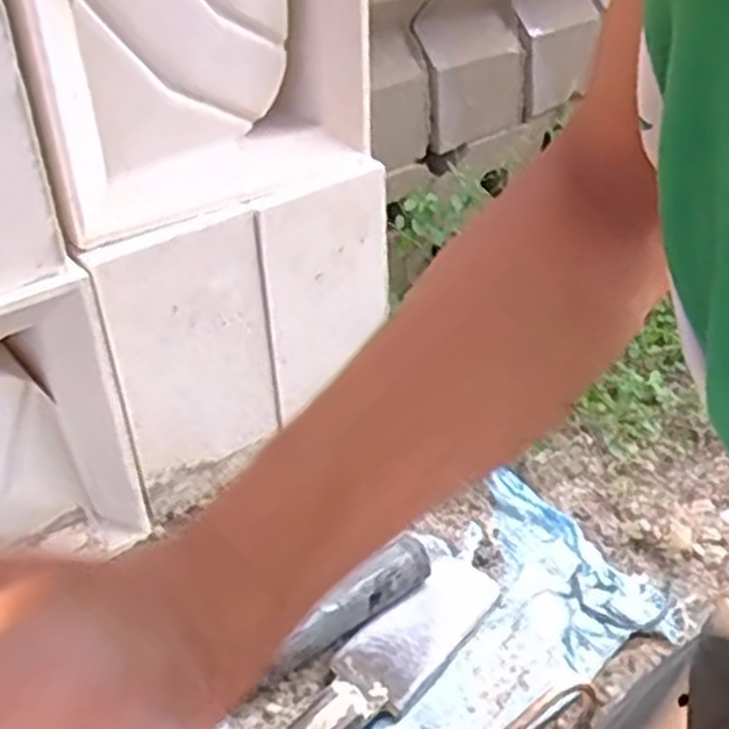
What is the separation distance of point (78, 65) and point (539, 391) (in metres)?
0.304

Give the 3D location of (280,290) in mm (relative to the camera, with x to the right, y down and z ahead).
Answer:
(-55, -50, 577)

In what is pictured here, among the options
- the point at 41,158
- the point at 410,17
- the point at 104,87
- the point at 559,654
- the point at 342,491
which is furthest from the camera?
the point at 410,17

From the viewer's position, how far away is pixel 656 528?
1.961 feet

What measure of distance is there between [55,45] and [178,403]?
22.8 cm

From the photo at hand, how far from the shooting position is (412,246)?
729mm

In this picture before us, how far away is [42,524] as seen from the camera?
0.539 m

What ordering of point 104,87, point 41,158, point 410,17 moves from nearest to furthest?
1. point 41,158
2. point 104,87
3. point 410,17

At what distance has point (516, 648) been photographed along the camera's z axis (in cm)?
52.5

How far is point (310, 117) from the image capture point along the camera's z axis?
55.2 centimetres

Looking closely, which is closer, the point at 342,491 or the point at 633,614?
the point at 342,491

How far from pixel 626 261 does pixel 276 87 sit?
29.9 centimetres

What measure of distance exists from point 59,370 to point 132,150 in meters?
0.133

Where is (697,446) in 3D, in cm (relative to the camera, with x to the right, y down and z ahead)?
(26.8, 6.7, 66.9)

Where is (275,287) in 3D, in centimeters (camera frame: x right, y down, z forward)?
(-5.8, -5.1, 57.3)

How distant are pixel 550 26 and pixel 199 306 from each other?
0.397m

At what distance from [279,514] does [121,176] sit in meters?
0.315

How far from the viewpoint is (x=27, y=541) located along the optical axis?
0.540m

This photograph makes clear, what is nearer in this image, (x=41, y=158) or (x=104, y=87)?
(x=41, y=158)

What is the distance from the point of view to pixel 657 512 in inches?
24.18

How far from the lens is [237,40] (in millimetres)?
504

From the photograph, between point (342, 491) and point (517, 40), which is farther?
point (517, 40)

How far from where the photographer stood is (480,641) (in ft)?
1.716
